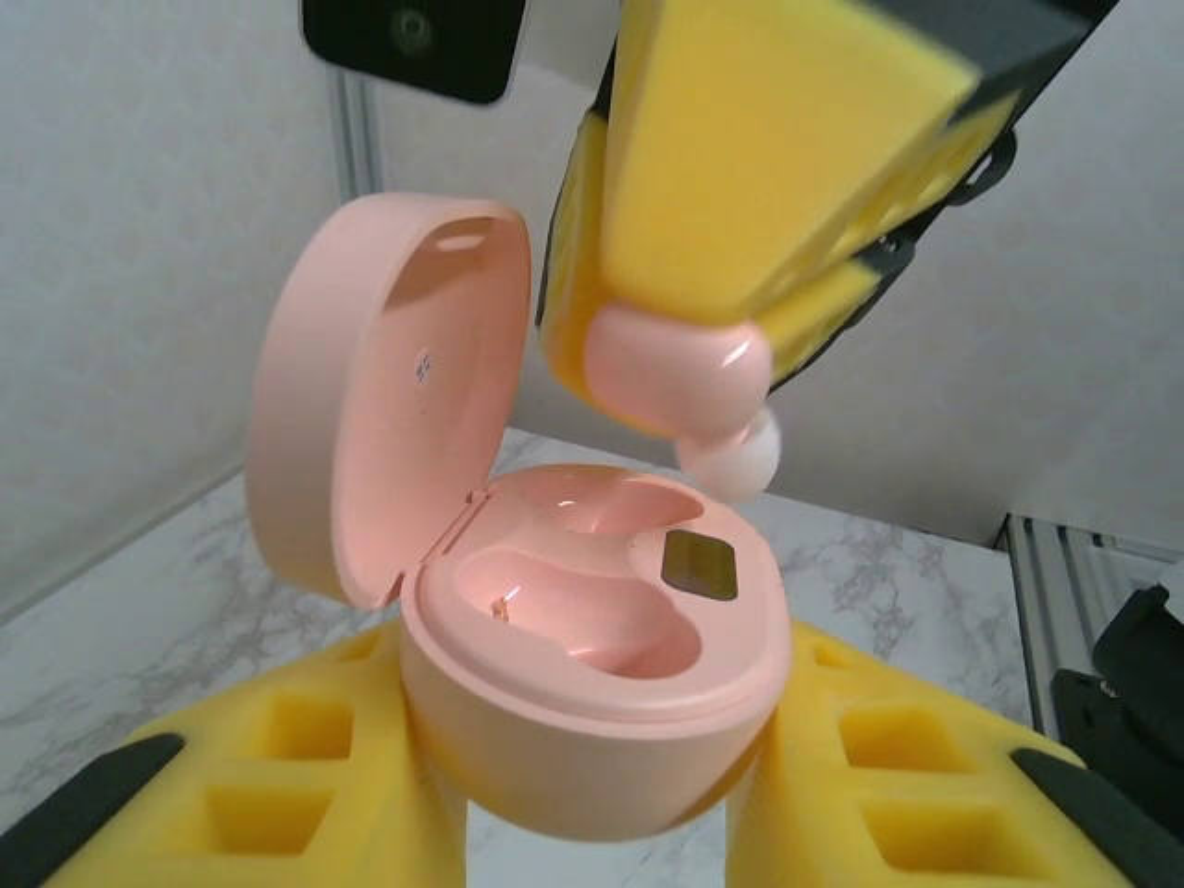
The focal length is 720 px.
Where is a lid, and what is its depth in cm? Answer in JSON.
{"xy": [396, 333], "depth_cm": 7.8}
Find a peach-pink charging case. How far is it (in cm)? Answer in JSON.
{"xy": [594, 698], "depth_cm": 5.7}
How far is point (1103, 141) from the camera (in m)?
0.54
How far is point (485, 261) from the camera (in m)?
0.09
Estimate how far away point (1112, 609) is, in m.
0.59
